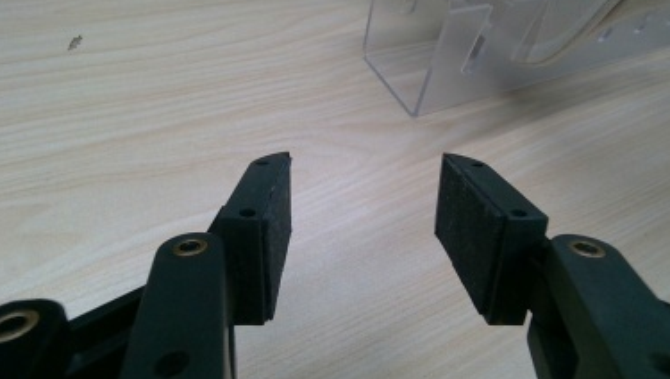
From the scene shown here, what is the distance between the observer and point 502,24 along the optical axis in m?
0.197

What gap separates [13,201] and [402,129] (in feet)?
0.635

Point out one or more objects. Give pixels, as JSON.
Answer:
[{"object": "clear stand", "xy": [460, 43]}]

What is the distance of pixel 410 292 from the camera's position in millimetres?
167

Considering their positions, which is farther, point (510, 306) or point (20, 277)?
point (20, 277)

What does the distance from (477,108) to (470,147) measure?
3.6cm

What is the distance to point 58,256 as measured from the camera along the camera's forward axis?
0.159 meters

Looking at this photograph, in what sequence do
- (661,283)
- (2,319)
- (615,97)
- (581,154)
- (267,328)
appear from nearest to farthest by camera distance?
(2,319) → (267,328) → (661,283) → (581,154) → (615,97)

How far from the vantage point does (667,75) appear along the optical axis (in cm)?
29.2

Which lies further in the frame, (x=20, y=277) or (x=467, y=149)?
(x=467, y=149)

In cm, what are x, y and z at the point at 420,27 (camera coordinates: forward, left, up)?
(26.1, -5.8, 11.0)

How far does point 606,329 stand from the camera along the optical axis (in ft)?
0.174

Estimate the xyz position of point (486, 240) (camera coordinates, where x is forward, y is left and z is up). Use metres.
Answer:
(0.083, -0.033, -0.011)

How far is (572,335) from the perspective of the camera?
0.199 ft

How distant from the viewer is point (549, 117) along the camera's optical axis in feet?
0.812

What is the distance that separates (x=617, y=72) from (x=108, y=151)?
1.137ft

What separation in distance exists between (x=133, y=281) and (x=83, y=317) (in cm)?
10.0

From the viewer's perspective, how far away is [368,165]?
206mm
